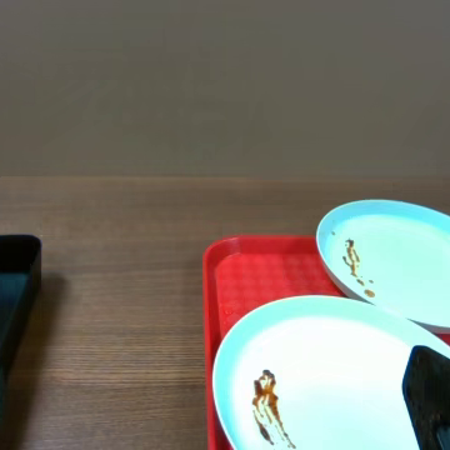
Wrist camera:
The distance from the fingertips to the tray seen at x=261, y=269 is 0.323 metres.
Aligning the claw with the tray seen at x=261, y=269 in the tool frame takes 0.059 metres right and 0.148 metres down.
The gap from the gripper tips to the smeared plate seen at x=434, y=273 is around 0.385 metres.
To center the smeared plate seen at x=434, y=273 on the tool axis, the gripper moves 0.231 metres right and 0.147 metres down.
